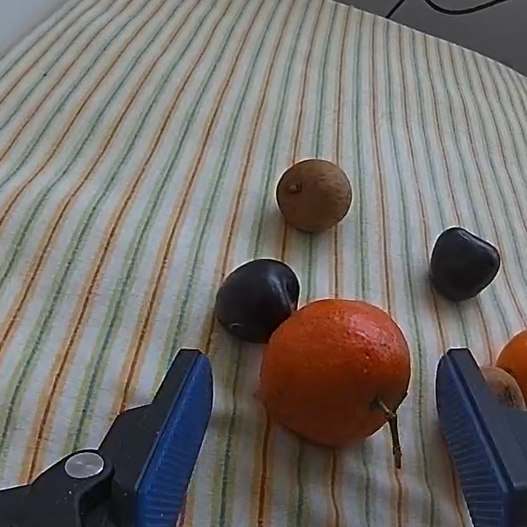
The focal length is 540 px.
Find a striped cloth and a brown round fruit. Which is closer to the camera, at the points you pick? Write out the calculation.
Striped cloth: pixel (13, 287), depth: about 13.5 cm
Brown round fruit: pixel (314, 189), depth: about 17.7 cm
Comparison: 13.5 < 17.7
Answer: striped cloth
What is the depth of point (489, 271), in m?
0.18
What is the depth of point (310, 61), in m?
0.28
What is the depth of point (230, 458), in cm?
12.2
